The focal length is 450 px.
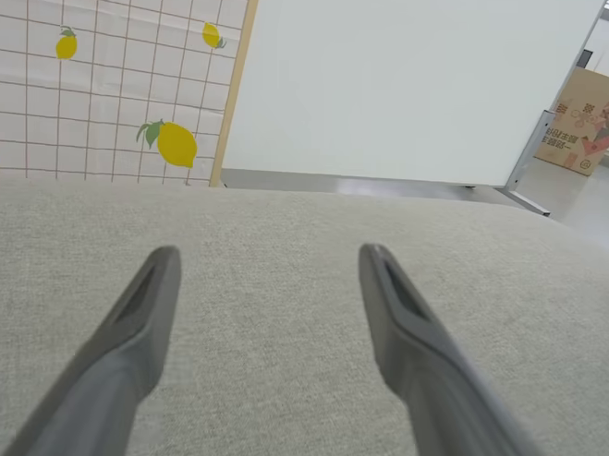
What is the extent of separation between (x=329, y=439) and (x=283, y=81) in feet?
3.083

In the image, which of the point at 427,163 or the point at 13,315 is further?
the point at 427,163

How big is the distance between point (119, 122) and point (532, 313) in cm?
69.3

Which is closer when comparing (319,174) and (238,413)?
(238,413)

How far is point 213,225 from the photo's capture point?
0.314 metres

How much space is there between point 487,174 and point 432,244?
1267mm

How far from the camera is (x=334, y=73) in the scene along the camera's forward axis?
1.077 metres

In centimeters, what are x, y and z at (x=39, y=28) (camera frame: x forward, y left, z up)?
(63.3, 40.0, 30.5)

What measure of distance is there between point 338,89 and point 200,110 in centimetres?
41.1

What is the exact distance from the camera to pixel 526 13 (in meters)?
1.257

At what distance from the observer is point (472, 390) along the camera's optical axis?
0.235 ft

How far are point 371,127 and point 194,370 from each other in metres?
1.102

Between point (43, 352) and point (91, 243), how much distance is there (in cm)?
8.9

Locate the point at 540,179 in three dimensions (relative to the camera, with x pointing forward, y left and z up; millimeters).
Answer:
(2224, -1085, 229)

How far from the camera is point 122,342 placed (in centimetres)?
7.3

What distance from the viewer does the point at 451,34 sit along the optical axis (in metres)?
1.177

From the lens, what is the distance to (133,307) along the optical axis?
83mm

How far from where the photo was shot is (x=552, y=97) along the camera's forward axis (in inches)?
58.70

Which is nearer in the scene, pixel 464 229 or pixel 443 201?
pixel 464 229

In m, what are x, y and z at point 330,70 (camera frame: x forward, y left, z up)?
(1.069, -0.057, 0.371)

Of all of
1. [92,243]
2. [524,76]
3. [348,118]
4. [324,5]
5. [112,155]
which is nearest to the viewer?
[92,243]

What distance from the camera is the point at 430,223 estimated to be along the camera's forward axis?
17.44 inches

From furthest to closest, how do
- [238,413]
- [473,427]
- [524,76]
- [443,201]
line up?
[524,76] → [443,201] → [238,413] → [473,427]
